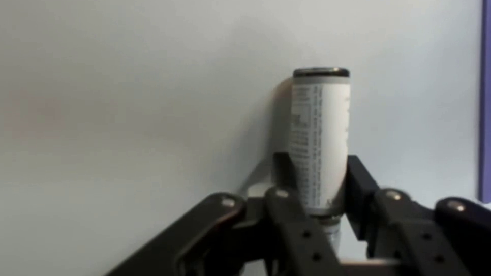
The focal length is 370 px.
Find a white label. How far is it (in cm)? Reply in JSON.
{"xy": [321, 100], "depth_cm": 14.6}
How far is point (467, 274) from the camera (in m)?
0.08
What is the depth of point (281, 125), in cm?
17.1
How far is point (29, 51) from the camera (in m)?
0.14
